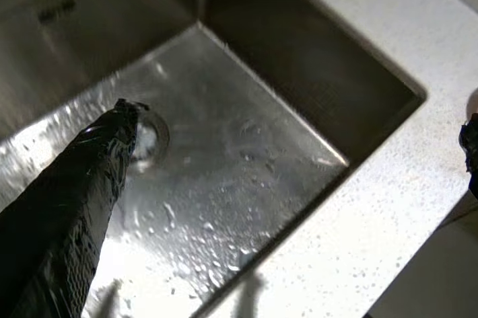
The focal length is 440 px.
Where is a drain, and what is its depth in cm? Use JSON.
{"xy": [153, 130], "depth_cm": 68.2}
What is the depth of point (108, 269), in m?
0.59
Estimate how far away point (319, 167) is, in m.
0.70
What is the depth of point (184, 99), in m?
0.71
